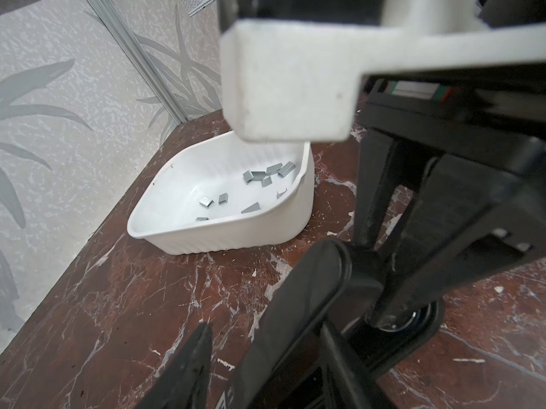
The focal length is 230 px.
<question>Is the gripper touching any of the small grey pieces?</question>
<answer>No, none of them</answer>
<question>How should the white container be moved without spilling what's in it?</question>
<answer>Keep it level and move slowly</answer>
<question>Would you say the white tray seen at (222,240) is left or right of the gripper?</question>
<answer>left</answer>
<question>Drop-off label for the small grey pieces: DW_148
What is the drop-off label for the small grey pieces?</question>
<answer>The drop-off label is DW_148.</answer>
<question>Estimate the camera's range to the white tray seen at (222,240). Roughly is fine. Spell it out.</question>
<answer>twenty-five centimetres</answer>
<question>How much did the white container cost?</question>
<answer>I can't tell its price from the photo.</answer>
